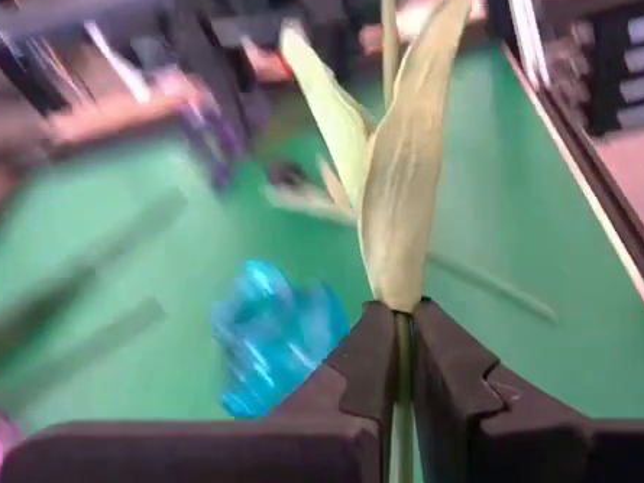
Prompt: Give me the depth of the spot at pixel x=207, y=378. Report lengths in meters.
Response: I'd say 0.377 m.

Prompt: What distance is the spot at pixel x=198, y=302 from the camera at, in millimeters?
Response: I'd say 438 mm.

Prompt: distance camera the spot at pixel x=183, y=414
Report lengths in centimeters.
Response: 36.2 cm or so.

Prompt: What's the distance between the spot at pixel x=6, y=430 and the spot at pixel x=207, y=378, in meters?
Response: Looks like 0.164 m.

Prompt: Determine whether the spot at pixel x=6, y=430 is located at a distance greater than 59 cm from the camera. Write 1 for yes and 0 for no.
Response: 0

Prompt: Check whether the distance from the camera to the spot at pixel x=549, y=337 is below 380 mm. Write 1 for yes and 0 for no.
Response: 1

